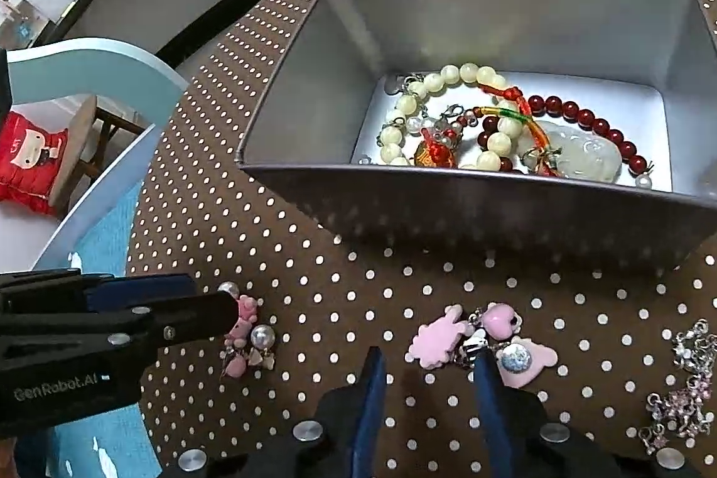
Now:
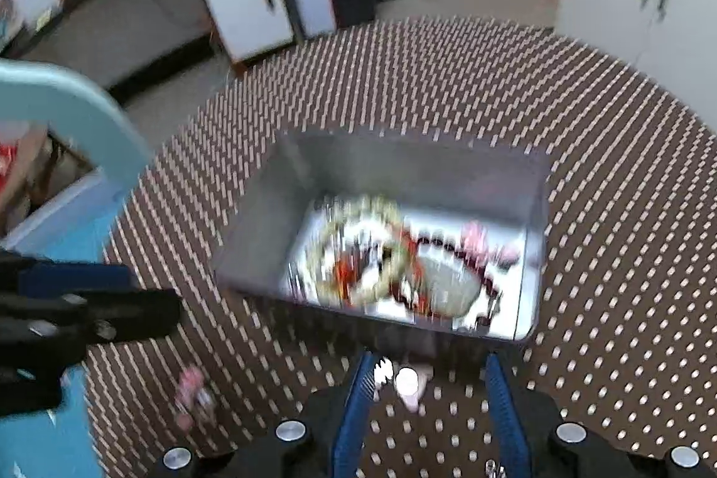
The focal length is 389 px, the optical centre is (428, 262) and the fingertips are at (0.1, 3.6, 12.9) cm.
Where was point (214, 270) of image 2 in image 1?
[244, 149]
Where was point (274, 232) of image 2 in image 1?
[333, 121]
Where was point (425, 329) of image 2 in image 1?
[574, 185]
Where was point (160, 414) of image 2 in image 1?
[209, 363]
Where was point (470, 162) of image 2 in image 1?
out of view
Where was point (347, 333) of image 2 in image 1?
[448, 237]
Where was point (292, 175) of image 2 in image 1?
[349, 44]
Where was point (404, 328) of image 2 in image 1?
[538, 187]
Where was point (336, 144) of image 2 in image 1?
out of view
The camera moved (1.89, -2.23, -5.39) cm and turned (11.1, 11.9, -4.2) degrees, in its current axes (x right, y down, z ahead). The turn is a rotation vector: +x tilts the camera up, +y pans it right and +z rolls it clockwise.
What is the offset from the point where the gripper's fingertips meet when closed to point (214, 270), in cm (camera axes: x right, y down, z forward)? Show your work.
Same point in image 1: (244, 149)
Lens distortion: too large to triangulate
Depth ≈ 15.8 cm
Right of the camera ≈ -9.8 cm
Down from the camera ≈ 0.4 cm
From the fingertips = (right, down, depth) − fingertips = (-9.8, 0.4, 15.8) − (0.1, 3.6, 12.9) = (-9.9, -3.2, 2.9) cm
Between the fingers? no
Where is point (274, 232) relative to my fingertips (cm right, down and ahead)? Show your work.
Same point in image 1: (333, 121)
Lens distortion: too large to triangulate
Depth ≈ 20.9 cm
Right of the camera ≈ -8.8 cm
Down from the camera ≈ -1.7 cm
From the fingertips = (right, down, depth) − fingertips = (-8.8, -1.7, 20.9) − (0.1, 3.6, 12.9) = (-8.9, -5.3, 8.0) cm
Between the fingers? no
